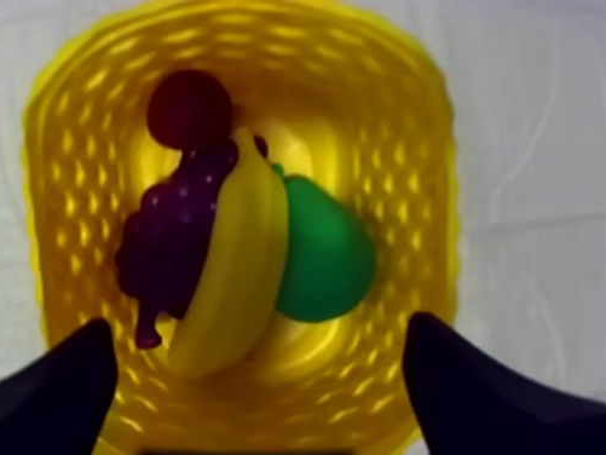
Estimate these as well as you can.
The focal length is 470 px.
Question: Please identify which of the yellow basket seen at (52, 182) and the small red fruit seen at (189, 108) is nearest the camera.
Answer: Should be the yellow basket.

Question: I'm checking: the green pear seen at (330, 260) further than 96 mm from the camera?
Answer: yes

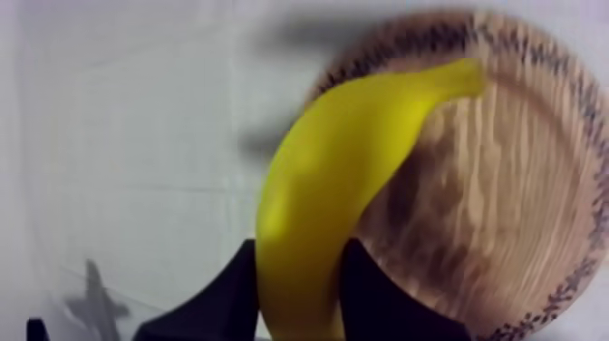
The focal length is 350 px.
Question: Please identify which of the surface at (147, 208) and the round wooden board seen at (494, 218) is nearest the camera.
Answer: Should be the round wooden board seen at (494, 218).

Question: I'm checking: the surface at (321, 82) further than 200 mm from the camera?
Answer: yes

